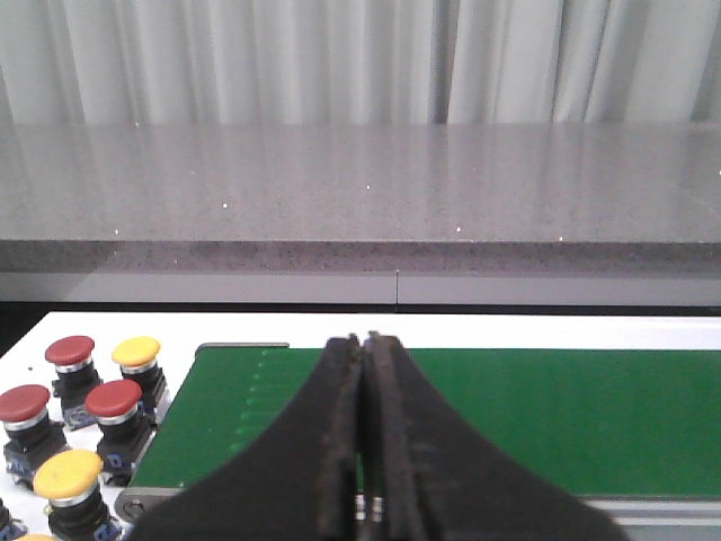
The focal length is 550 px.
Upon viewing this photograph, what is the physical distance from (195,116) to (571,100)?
0.79m

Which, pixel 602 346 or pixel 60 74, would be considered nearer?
pixel 602 346

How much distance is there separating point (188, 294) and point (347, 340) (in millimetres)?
579

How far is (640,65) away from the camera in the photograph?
44.67 inches

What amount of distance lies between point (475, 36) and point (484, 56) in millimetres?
48

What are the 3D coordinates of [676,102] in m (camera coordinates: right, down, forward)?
(0.648, -0.295, 1.146)

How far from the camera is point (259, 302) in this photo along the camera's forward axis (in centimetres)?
66.0

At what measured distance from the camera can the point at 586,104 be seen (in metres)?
1.14

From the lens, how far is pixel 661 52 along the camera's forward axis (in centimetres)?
111.5

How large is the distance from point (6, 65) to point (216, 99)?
0.42m

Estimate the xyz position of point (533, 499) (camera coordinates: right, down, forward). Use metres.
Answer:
(0.019, 0.028, 0.062)

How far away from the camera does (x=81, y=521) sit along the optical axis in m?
0.35

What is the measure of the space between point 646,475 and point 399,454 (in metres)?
0.33

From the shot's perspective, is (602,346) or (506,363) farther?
(602,346)

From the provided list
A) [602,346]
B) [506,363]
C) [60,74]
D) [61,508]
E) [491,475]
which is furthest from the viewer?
[60,74]

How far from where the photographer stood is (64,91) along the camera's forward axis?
1171 millimetres

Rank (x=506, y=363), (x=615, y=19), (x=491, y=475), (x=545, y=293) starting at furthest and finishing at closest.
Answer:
(x=615, y=19)
(x=545, y=293)
(x=506, y=363)
(x=491, y=475)

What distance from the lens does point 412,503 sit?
6.6 centimetres

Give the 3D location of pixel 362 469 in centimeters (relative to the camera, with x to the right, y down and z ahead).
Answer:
(0.0, 4.2, 10.4)

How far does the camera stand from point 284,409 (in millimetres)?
87

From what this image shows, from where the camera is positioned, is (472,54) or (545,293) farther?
(472,54)

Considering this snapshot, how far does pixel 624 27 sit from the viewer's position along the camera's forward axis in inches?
42.56

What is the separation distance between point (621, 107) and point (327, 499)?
4.196 ft
